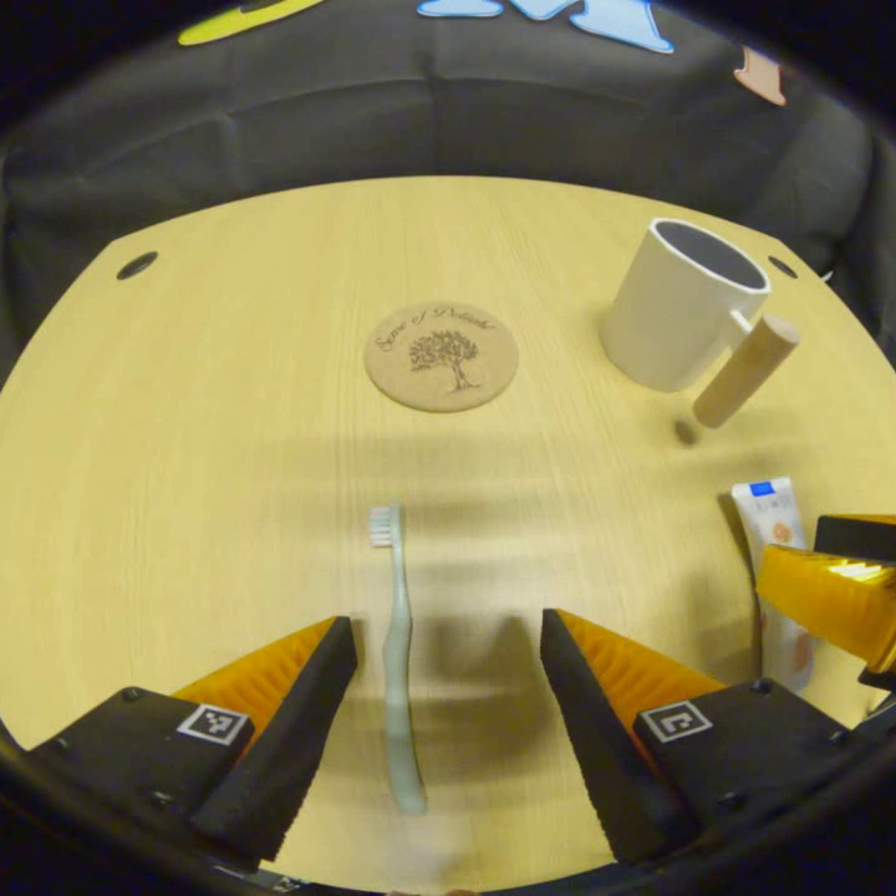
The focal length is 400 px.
Operator: Jaw opening for the round cork coaster?
Robot: That'd be about 10.5 centimeters.
Operator: Out of the round cork coaster and the slim toothbrush, which one is the farther away?
Robot: The round cork coaster is further.
